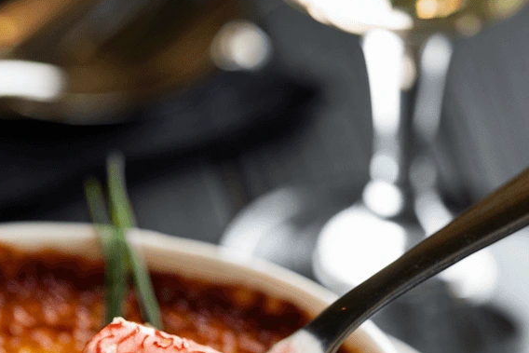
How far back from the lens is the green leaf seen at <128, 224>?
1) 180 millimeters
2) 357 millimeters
2
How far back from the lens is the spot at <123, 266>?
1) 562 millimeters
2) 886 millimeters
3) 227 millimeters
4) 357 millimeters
4
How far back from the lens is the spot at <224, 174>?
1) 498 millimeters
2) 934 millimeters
1
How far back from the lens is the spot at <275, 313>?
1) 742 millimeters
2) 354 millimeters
2
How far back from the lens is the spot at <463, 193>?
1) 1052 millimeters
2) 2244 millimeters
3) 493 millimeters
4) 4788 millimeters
3
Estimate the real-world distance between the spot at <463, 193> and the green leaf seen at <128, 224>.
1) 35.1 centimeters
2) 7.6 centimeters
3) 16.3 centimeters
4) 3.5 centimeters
3
